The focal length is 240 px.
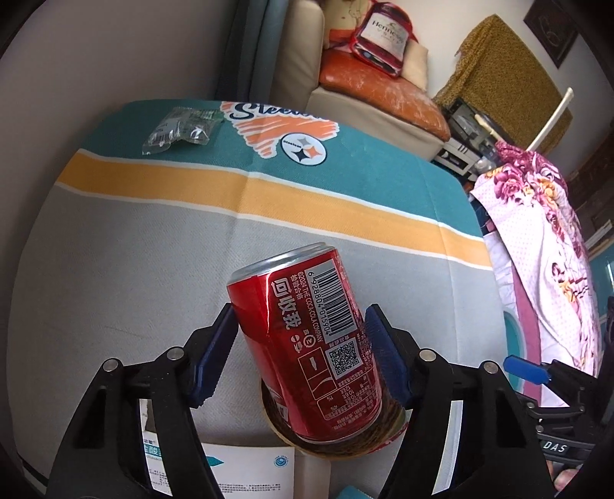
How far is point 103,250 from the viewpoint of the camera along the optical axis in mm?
151

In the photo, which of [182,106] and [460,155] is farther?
[460,155]

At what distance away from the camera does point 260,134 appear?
0.259 metres

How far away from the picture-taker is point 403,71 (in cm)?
86.2

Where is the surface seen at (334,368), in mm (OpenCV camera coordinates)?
(14, 51, 92)

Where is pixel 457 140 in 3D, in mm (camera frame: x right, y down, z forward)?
(922, -643, 1051)

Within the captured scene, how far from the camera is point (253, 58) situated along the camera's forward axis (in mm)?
568

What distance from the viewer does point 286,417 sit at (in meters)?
0.091

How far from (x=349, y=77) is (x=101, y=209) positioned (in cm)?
87.8

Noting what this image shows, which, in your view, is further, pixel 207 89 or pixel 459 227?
pixel 207 89

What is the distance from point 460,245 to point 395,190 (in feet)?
0.404

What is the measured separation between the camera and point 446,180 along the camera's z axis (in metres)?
0.344

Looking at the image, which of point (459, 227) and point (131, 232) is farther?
point (459, 227)

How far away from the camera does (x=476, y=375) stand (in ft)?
0.194

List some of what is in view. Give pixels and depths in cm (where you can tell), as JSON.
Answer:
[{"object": "brown paper bowl", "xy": [388, 430], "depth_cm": 11.3}, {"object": "white medicine box", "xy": [230, 476]}, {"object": "clear plastic bag", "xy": [180, 131]}, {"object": "red cola can", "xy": [307, 338], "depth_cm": 9.1}]

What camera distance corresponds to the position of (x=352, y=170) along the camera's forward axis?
0.274 m

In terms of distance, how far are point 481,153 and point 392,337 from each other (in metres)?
1.641
